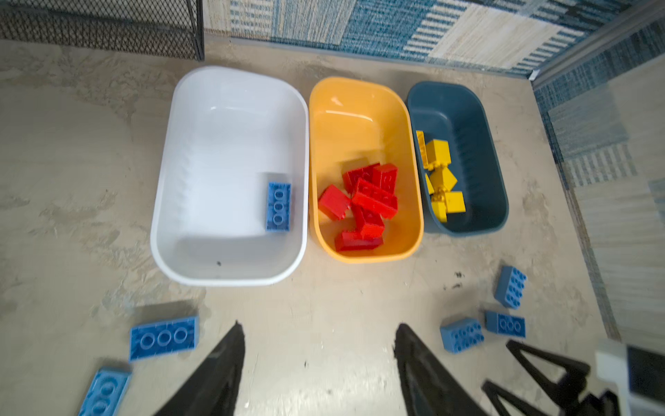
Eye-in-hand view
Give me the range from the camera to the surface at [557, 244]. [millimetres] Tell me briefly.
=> The camera sees the surface at [557, 244] at a depth of 498 millimetres.
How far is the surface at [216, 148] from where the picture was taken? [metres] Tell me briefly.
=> From the lens, the surface at [216, 148] is about 0.333 metres away.
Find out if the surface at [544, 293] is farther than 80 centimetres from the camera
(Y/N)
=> N
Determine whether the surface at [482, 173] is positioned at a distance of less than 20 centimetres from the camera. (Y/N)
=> N
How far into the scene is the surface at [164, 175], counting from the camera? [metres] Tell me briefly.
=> The camera is separated from the surface at [164, 175] by 0.250 metres.
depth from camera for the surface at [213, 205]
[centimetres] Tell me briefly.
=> In this image, the depth of the surface at [213, 205] is roughly 31.8 centimetres.
